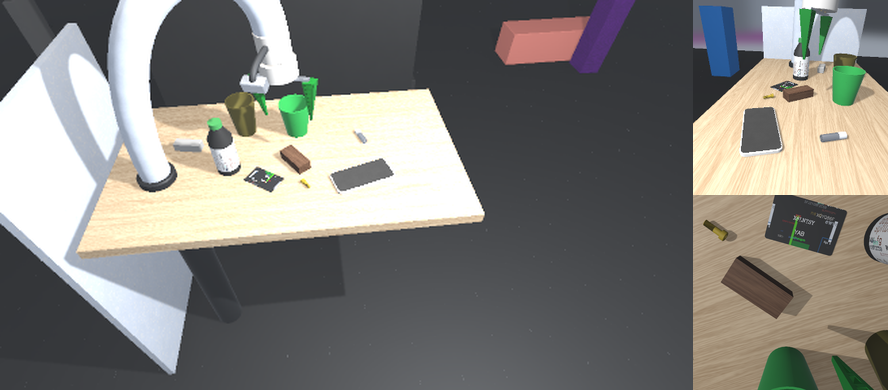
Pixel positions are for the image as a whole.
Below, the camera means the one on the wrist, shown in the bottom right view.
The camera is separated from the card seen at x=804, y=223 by 23.8 cm.
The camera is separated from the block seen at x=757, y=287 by 23.4 cm.
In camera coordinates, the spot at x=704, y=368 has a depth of 29.3 cm.
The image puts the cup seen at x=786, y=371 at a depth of 22.3 cm.
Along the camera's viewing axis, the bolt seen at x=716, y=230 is 22.5 cm out.
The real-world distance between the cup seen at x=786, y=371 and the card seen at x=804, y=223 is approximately 17.2 cm.
